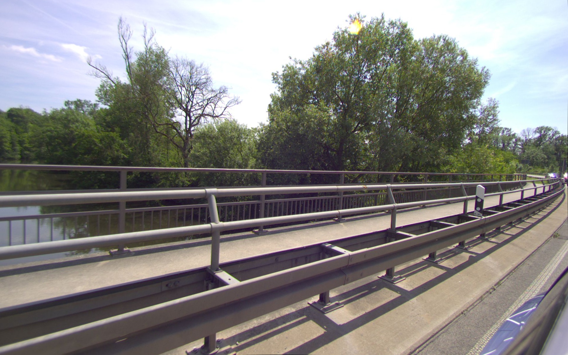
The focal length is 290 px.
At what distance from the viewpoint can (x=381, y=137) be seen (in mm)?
17496

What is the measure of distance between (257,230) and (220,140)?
9091 millimetres

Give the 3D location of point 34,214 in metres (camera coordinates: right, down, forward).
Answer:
(-2.99, 0.47, 3.57)

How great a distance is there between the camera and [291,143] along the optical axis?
20878mm

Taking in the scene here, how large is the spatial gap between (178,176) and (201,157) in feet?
69.6

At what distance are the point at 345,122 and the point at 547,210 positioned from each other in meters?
13.9

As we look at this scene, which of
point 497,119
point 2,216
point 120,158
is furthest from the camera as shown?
point 120,158

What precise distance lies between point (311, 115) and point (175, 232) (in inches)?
1450

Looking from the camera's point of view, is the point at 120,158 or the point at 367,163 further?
the point at 120,158

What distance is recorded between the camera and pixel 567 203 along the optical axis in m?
14.7

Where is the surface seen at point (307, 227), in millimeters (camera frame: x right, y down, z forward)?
(2433, 4560, 26254)

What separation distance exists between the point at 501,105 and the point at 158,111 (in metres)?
46.6

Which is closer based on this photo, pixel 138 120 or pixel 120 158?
pixel 138 120

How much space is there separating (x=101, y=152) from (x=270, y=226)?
4269 cm

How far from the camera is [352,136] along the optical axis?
66.4 ft

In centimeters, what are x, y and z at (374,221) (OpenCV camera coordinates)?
(241, 115, 746)

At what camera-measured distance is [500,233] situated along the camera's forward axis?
6930 mm

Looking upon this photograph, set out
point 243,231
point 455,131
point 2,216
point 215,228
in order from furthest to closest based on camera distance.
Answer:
point 215,228, point 243,231, point 455,131, point 2,216

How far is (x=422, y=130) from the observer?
2259cm

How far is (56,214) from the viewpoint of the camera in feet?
12.1

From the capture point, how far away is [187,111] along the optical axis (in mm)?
42452

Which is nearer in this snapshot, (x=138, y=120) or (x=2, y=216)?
(x=2, y=216)

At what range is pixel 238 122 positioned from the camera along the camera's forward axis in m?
28.5
